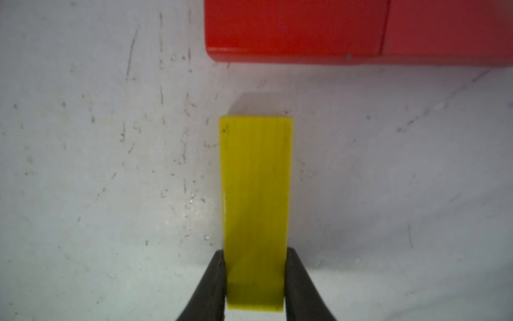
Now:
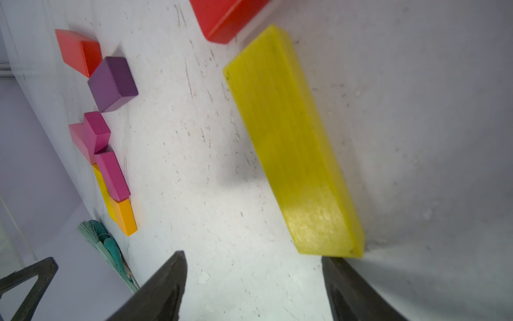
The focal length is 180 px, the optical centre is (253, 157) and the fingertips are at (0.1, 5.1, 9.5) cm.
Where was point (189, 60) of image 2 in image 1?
[145, 34]
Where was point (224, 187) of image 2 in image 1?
[130, 206]
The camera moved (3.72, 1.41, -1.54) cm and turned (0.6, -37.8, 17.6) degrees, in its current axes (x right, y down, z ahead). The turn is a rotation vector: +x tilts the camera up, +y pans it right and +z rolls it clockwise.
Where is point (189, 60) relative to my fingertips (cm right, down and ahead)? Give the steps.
Same point in image 1: (145, 34)
Lens distortion: small
Without the rotation = (145, 34) rotated by (-0.6, 37.8, -17.6) degrees = (248, 73)
Disparity in x = 248 - 189 = 59 px
Pixels from centre = 248 - 253 = -5 px
Depth = (focal length × move right - pixels from centre × move ahead) / disparity = (180 × 3.72 - (-5) × (-1.54)) / 59 = (669.6 - 7.7) / 59 = 661.9 / 59 = 11.2 cm
Right of the camera ≈ -4.0 cm
Down from the camera ≈ -5.6 cm
From the fingertips = (right, down, depth) - fingertips = (-4.0, -5.6, 11.2) - (0.1, 5.1, 9.5) = (-4.1, -10.7, 1.7) cm
Is that point where the fingertips would close? no
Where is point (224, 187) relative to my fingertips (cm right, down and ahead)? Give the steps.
Same point in image 1: (130, 206)
Lens distortion: small
Without the rotation = (130, 206) rotated by (-0.6, 37.8, -17.6) degrees = (279, 213)
Disparity in x = 279 - 224 = 55 px
Pixels from centre = 279 - 253 = 26 px
Depth = (focal length × move right - pixels from centre × move ahead) / disparity = (180 × 3.72 - 26 × (-1.54)) / 55 = (669.6 - (-40.04)) / 55 = 709.64 / 55 = 12.9 cm
Right of the camera ≈ -2.1 cm
Down from the camera ≈ 2.0 cm
From the fingertips = (right, down, depth) - fingertips = (-2.1, 2.0, 12.9) - (0.1, 5.1, 9.5) = (-2.2, -3.1, 3.4) cm
Is that point where the fingertips would close? no
